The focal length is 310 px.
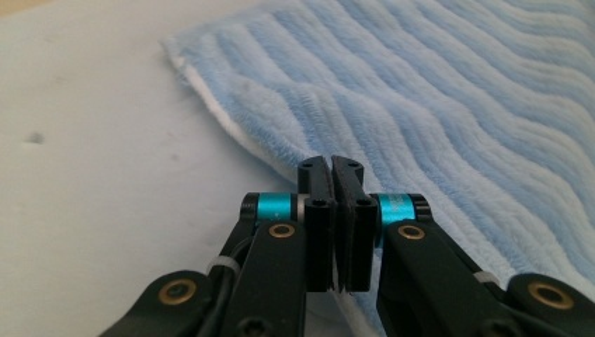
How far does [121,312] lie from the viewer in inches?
3.73

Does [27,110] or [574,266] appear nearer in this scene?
[574,266]

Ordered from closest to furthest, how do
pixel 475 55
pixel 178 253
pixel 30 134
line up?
pixel 178 253 < pixel 30 134 < pixel 475 55

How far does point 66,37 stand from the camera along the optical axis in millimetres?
158

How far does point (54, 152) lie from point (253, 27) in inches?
4.36

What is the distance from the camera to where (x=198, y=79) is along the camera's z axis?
143 mm

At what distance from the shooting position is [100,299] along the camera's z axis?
0.10 meters

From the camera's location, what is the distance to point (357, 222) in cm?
7.4

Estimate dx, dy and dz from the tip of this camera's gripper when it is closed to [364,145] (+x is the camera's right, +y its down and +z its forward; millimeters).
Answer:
(17, -17, 8)

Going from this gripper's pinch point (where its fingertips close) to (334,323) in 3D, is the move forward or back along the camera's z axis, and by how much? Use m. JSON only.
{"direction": "back", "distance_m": 0.031}

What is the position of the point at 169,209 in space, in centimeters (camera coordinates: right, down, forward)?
(-4.7, 1.5, 11.2)

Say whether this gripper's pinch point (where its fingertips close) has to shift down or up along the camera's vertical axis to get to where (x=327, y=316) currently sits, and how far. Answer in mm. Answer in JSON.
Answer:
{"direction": "down", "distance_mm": 33}

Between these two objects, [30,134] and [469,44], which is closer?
[30,134]

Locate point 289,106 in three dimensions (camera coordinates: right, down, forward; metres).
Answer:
(-0.003, -0.026, 0.125)

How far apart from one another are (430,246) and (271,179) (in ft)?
0.18

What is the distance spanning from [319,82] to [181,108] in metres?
0.07

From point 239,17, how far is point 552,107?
0.547 ft

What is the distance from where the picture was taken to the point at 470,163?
0.13 m

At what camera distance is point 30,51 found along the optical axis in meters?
0.15

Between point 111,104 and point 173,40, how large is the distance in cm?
4.9

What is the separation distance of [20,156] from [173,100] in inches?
2.47

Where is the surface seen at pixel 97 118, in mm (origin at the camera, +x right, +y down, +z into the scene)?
(-87, -22, 132)

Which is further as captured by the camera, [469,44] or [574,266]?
[469,44]

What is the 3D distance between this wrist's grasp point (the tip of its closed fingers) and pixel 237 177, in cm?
3.3

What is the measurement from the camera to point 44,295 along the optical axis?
0.315 feet

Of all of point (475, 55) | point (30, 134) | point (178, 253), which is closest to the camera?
point (178, 253)

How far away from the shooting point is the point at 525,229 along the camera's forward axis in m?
0.11
